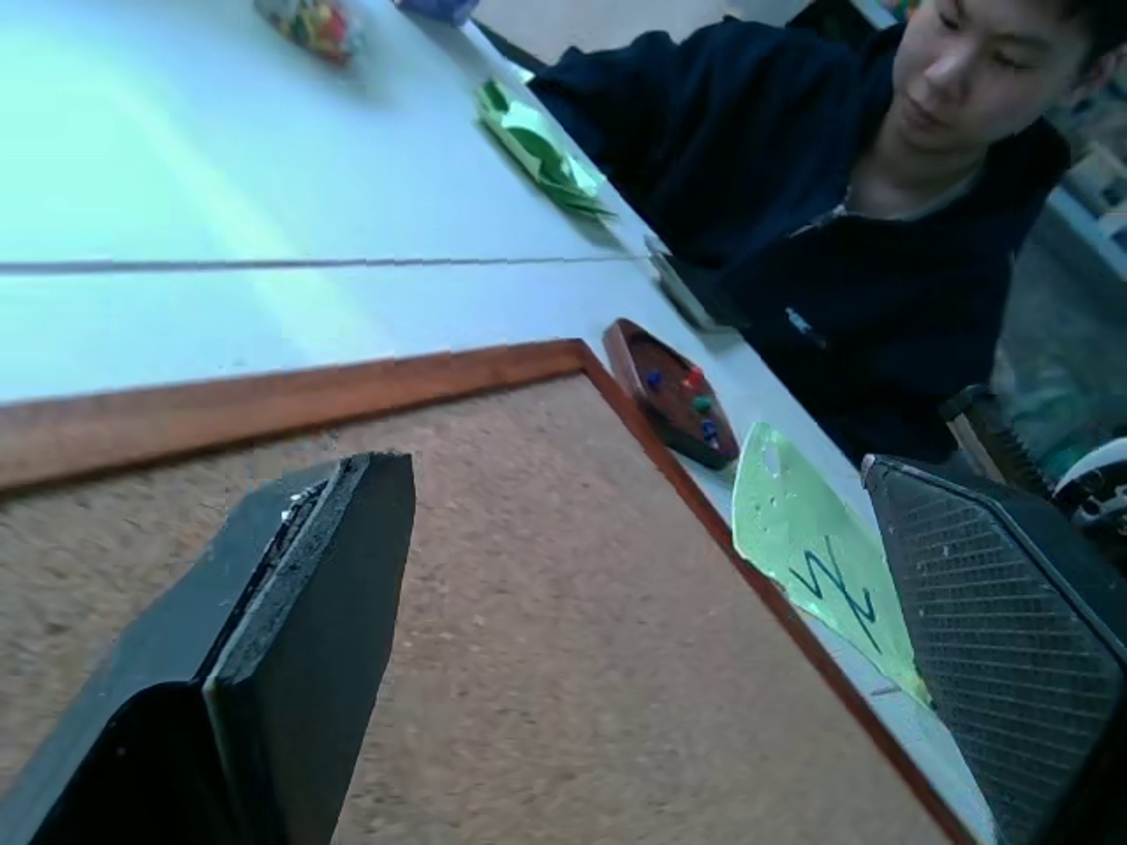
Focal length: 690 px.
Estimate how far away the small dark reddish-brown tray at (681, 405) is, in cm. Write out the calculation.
Real span ≈ 10.9 cm
Edges: (618, 321), (728, 467)
Span in the image = √((728 − 618)² + (467 − 321)²) = 183 px
Distance = focal length × real span / span in the image = 690 × 10.9 / 183 = 41.1 cm
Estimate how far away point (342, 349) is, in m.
0.236
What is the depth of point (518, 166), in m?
0.518
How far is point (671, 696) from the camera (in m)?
0.226
